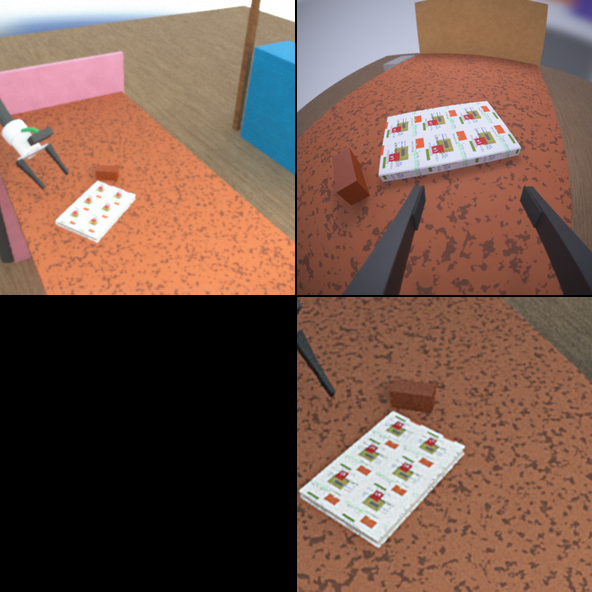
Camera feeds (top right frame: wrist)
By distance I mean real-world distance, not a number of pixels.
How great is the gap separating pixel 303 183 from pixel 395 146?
7.99 inches

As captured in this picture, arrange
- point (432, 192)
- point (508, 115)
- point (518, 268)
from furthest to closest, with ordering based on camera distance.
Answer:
point (508, 115) → point (432, 192) → point (518, 268)

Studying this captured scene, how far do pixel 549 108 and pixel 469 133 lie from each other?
0.226 m

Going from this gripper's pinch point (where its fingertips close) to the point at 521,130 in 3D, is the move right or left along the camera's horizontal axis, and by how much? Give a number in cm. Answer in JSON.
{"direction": "right", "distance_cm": 11.0}

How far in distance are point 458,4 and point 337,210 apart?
82.4 cm

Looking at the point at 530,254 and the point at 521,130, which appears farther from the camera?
the point at 521,130

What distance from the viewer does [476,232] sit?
0.141 meters

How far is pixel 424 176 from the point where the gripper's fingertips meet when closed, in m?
0.098

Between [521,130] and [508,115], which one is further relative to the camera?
[508,115]

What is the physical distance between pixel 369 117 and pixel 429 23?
0.634 metres

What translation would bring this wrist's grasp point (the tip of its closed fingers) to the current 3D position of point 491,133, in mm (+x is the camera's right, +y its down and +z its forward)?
(47, -57, 110)

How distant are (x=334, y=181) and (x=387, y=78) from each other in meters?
0.409

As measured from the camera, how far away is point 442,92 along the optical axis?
1.180 ft

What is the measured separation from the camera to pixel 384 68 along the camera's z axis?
229.8 centimetres

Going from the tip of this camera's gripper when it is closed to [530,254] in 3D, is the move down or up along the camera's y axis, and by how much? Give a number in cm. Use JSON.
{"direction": "down", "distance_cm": 7.4}

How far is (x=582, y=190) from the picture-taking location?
2.908 ft

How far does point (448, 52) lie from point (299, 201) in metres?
0.818

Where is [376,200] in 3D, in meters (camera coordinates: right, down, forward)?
(-0.086, 0.066, 0.176)

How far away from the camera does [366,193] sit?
175 mm

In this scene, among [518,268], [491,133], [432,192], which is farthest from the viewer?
[491,133]

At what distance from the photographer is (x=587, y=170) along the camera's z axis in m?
0.998

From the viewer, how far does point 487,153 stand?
19.6 centimetres

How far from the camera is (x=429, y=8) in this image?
545 millimetres

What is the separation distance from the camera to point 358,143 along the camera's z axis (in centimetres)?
25.5

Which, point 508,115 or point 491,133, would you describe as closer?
point 491,133

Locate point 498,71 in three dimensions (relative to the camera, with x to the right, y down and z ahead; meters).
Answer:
(0.180, -0.256, 0.459)

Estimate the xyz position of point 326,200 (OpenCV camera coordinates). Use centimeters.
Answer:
(-17.6, 7.8, 17.5)
